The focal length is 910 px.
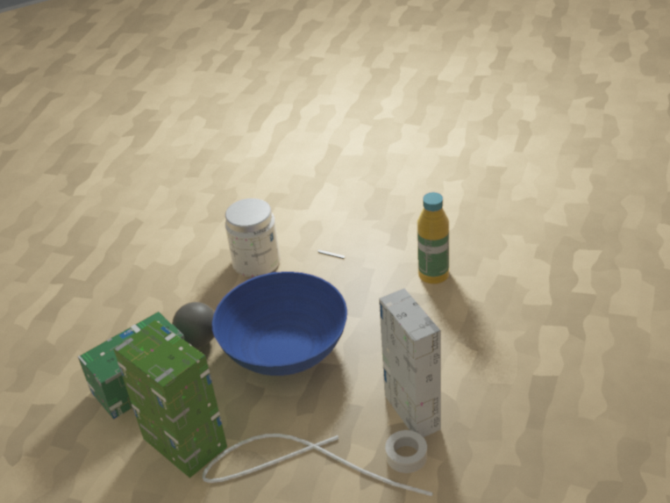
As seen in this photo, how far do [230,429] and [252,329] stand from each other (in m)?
0.178

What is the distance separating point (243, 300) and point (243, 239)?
0.103 metres

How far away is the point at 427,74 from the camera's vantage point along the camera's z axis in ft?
6.246

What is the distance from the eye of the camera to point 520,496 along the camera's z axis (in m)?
1.104

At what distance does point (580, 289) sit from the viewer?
1.374m

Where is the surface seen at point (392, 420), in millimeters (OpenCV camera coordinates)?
(76, 224, 1208)

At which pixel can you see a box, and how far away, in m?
(172, 397), 1.069 m

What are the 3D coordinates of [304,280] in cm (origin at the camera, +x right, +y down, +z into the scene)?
(-4.5, 4.3, 135.3)

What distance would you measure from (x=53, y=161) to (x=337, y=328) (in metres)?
0.763

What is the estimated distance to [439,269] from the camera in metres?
1.390

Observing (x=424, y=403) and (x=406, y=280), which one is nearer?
(x=424, y=403)

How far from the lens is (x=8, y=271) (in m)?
1.509

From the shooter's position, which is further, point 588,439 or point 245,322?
point 245,322

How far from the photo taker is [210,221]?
1572 mm

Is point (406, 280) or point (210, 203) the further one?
point (210, 203)

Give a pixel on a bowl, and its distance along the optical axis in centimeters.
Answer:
(280, 322), 135.9 centimeters

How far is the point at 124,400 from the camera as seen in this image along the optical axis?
48.87 inches

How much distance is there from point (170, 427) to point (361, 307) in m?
0.385

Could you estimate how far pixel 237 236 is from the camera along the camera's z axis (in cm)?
139.5
